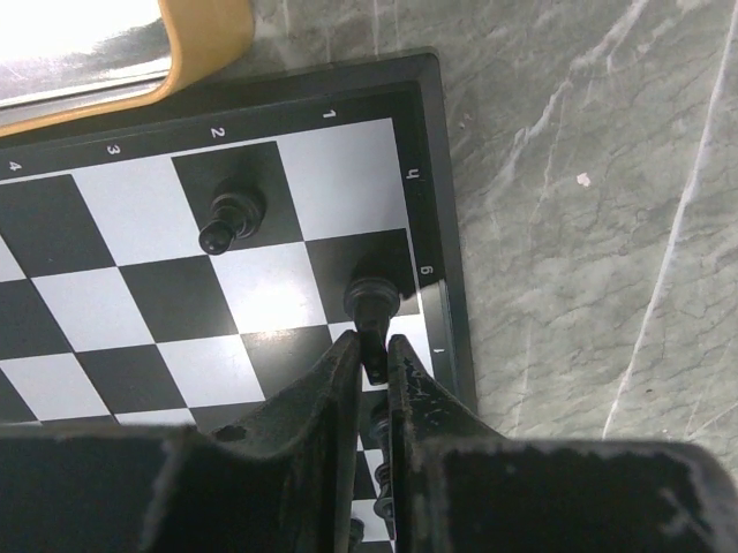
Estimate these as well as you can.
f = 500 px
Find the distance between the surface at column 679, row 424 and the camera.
8.0 in
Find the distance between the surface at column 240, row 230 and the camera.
5.8 in
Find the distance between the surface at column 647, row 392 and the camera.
7.7 in
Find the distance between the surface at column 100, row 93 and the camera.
5.9 in
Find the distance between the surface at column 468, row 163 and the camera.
6.1 in
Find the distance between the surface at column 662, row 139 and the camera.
5.7 in
